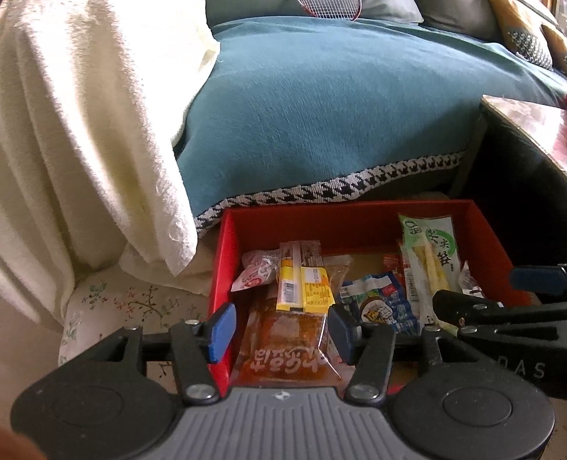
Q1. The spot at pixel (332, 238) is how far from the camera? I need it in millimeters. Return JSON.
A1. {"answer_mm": 297}

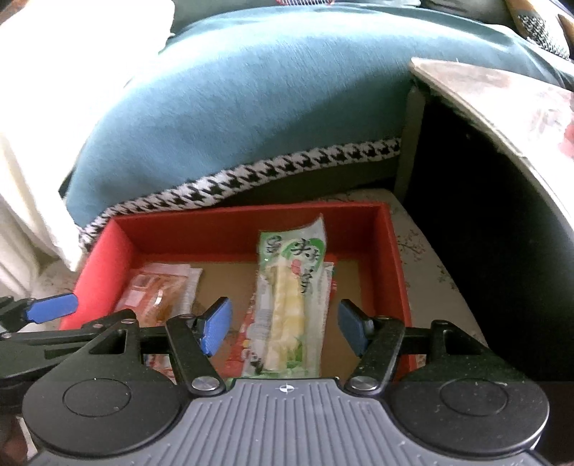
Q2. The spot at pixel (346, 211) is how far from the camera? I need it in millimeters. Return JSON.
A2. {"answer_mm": 222}

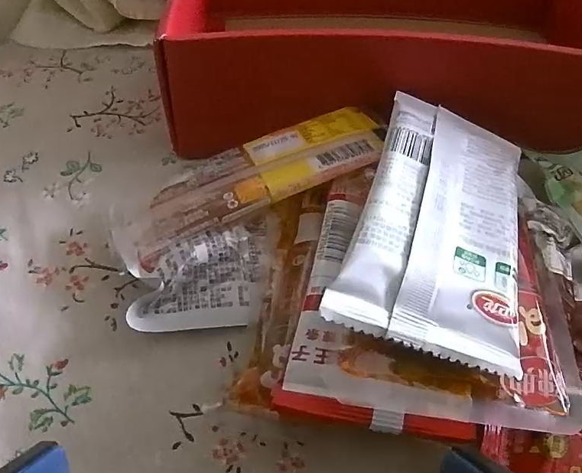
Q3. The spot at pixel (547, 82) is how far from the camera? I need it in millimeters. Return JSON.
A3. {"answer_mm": 257}

